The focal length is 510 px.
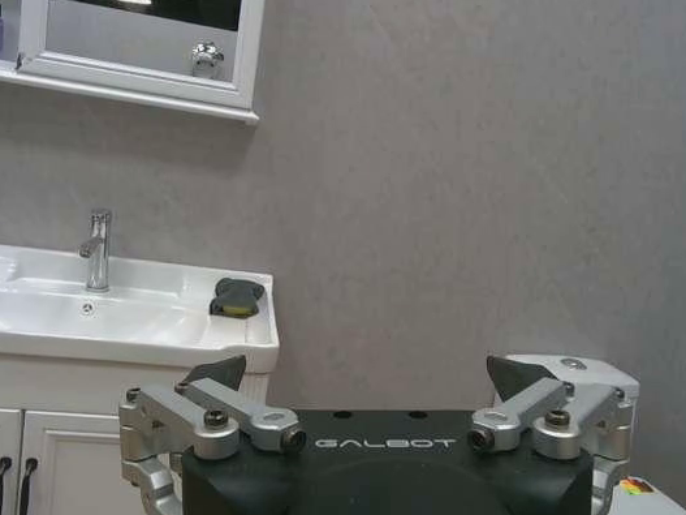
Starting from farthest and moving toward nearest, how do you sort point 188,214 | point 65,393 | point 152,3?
point 188,214
point 152,3
point 65,393

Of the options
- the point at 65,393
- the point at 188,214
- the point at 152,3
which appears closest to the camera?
the point at 65,393

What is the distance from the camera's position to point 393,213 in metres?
1.33

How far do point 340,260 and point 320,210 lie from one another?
0.456 feet

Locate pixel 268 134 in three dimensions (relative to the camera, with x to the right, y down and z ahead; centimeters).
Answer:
(-18.2, -30.1, 124.4)

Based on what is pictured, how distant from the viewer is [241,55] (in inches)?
43.24

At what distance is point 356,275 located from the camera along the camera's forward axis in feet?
4.41

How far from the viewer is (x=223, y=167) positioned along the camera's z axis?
124.0cm

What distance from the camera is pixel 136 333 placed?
1.12 m

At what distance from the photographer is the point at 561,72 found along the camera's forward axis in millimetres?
1333

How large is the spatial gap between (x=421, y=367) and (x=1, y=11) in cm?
132.3

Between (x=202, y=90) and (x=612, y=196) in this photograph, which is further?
(x=612, y=196)

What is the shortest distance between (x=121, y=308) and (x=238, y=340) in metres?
0.33

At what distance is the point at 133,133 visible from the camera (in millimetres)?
1192

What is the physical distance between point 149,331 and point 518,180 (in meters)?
1.00

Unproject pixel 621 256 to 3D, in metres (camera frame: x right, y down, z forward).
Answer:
(0.799, -0.005, 1.452)

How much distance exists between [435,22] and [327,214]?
551 mm

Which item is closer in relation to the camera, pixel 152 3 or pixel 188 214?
pixel 152 3

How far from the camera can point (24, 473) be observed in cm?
82.4

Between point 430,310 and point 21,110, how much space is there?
1111 mm

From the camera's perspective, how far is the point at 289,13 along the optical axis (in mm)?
1202

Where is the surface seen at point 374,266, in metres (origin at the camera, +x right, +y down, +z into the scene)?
(0.082, 0.023, 1.346)
